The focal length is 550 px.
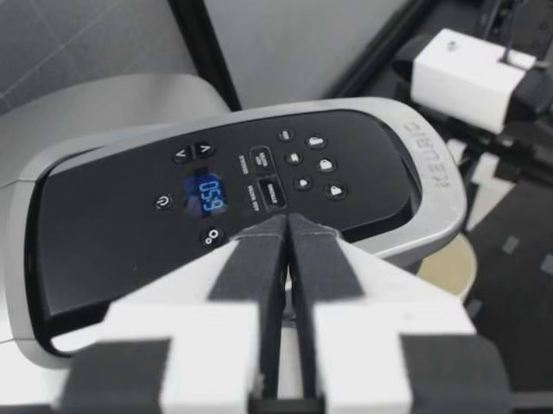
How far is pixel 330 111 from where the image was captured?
0.290 metres

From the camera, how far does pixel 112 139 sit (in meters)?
0.293

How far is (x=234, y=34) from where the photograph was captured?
48.9 cm

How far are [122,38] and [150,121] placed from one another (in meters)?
0.137

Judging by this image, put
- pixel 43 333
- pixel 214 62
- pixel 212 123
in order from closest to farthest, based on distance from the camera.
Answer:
pixel 43 333 → pixel 212 123 → pixel 214 62

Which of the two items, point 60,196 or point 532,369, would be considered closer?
point 60,196

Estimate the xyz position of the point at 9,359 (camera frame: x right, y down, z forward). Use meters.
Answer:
(-0.116, 0.064, 0.225)

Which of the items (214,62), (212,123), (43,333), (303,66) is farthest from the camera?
(303,66)

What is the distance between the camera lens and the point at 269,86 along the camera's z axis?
0.570 meters

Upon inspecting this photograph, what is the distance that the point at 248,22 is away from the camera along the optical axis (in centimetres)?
49.8

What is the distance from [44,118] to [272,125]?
138 millimetres

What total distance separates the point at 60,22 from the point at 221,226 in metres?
0.211

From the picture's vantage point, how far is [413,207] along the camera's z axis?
0.254 metres

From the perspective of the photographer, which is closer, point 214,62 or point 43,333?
point 43,333

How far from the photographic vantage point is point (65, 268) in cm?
24.5

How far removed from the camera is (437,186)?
26.2 centimetres

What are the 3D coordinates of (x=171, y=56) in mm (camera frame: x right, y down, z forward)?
(-100, -121, 450)

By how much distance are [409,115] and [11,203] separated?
0.207 metres

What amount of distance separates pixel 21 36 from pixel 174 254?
20.2 cm

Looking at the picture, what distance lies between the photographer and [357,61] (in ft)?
2.350

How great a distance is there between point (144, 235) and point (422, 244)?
12.4 centimetres

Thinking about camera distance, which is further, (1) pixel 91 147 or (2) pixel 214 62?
(2) pixel 214 62

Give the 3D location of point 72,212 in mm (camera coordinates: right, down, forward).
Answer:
(-105, 4, 261)
